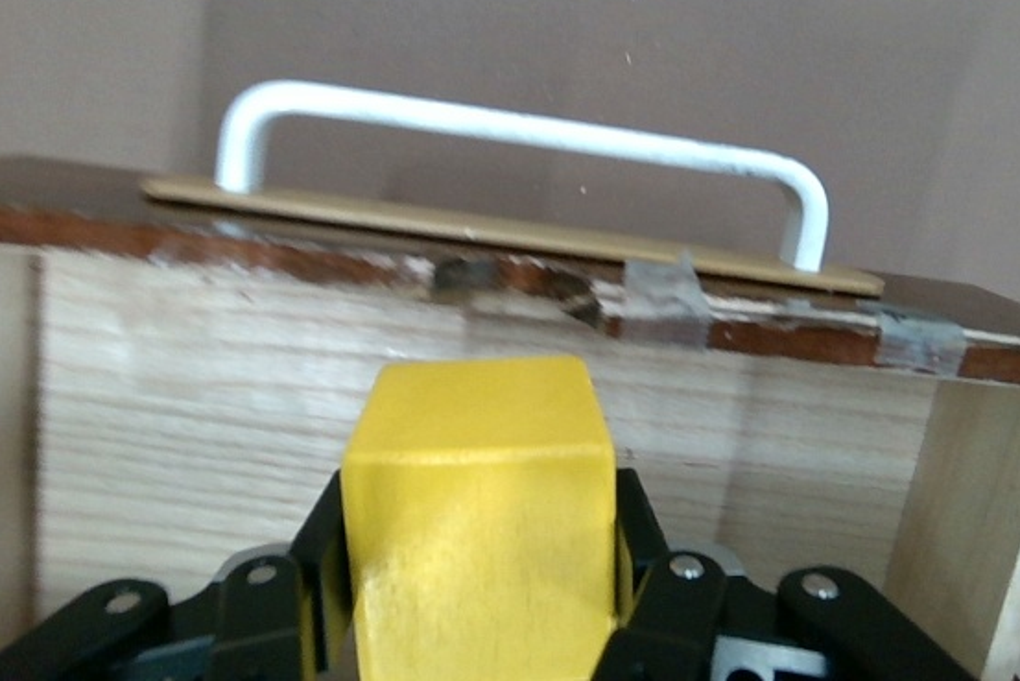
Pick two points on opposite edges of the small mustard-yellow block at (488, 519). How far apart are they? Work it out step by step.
True size ~ 4.9 cm
Edge pixels: (345, 519), (613, 519)
Apparent size = 613 - 345 = 268 px
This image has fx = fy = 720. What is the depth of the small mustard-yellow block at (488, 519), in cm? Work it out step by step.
Depth = focal length * true size / apparent size = 720 * 4.9 / 268 = 13.2 cm
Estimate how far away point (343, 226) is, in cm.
18.1
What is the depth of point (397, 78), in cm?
32.7
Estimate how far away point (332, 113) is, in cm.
18.6
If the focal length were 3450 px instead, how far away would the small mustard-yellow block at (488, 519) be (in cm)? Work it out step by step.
Depth = focal length * true size / apparent size = 3450 * 4.9 / 268 = 63.1 cm
